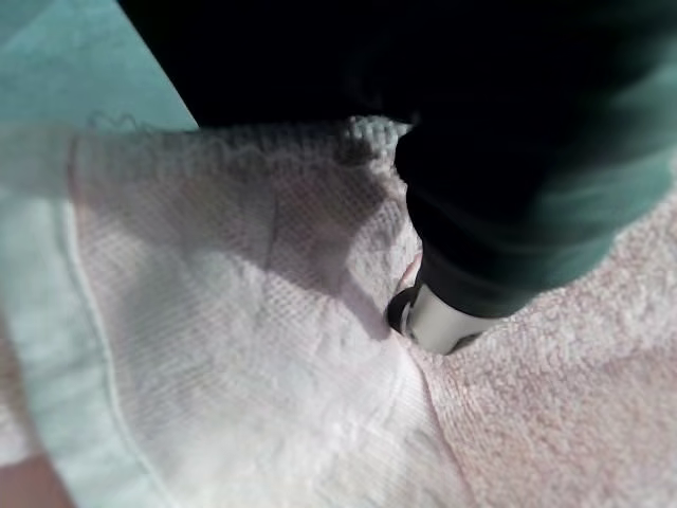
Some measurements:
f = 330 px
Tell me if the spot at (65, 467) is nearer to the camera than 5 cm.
nope

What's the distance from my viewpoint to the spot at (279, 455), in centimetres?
12.4 cm

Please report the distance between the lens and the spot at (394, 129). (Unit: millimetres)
113 mm

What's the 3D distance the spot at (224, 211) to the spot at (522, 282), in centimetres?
10.2 cm

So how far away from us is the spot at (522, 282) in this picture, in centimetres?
6.7 cm

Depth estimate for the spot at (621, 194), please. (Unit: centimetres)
4.9 cm

